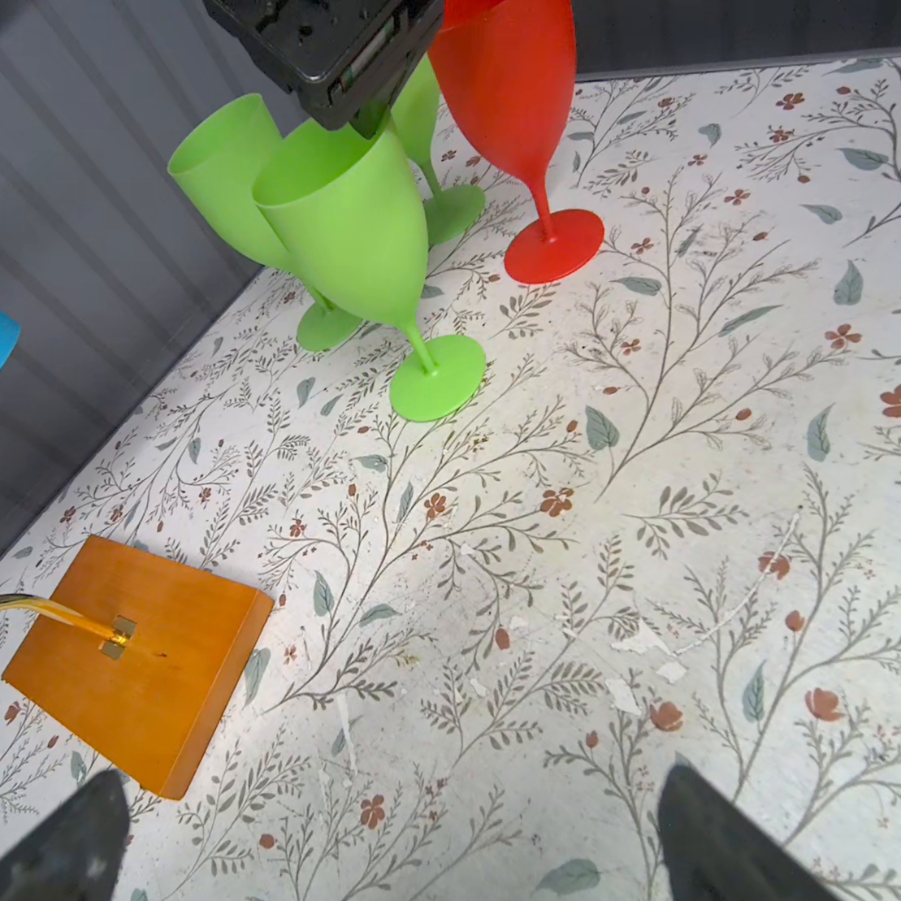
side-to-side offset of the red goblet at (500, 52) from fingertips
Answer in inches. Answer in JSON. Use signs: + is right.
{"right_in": 2.3}

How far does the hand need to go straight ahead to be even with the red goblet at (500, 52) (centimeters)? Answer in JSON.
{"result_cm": 29.6}

